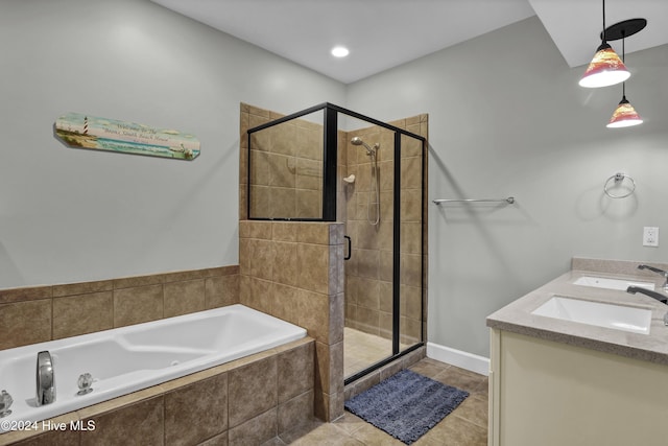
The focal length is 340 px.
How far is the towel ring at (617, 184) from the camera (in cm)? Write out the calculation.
Edge pixels: (603, 186), (635, 186)
True size: about 19.7 cm
Apparent size = 635 - 603 = 32 px
Depth = focal length * true size / apparent size = 340 * 19.7 / 32 = 209.3 cm
